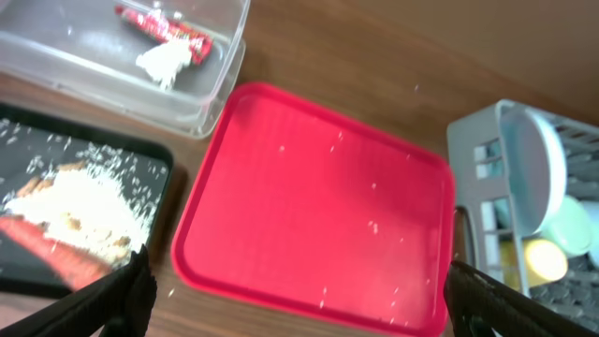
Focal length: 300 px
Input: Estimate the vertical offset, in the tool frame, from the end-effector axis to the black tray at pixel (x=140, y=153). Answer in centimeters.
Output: down by 8 centimeters
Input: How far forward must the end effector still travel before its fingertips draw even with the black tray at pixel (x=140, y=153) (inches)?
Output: 11 inches
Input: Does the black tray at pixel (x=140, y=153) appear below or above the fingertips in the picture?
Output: above
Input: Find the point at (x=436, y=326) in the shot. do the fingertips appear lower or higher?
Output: higher
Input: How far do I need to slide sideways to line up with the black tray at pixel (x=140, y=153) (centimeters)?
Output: left by 21 centimeters
